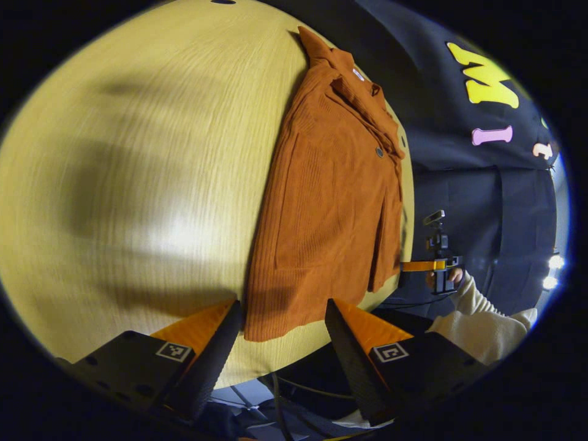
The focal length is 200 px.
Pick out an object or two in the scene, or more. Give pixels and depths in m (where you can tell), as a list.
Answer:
- yellow wooden table [127, 154]: 0.083 m
- cream sleeve [478, 330]
- orange ribbed garment [323, 203]

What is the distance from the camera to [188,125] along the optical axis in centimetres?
11.0

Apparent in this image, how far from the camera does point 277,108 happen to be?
169mm

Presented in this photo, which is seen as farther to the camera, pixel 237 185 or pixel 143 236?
pixel 237 185

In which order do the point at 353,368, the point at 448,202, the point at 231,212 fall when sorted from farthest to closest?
the point at 448,202 > the point at 231,212 > the point at 353,368

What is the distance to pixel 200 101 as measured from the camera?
113 mm

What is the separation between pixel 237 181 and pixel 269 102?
10.2cm

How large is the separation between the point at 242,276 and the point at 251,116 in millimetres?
159

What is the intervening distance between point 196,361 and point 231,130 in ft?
0.575

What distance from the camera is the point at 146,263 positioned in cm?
9.8

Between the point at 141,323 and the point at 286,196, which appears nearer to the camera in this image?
the point at 141,323

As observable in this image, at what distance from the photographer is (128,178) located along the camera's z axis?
0.283 ft

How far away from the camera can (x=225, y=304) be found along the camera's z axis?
12.7cm

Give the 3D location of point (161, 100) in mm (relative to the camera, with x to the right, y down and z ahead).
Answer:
(-93, -100, 90)

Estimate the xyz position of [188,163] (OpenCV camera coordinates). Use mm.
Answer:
(-71, -45, 116)

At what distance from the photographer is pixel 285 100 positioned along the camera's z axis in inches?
6.99

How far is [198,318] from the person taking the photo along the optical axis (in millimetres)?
102

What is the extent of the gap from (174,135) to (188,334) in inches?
5.65
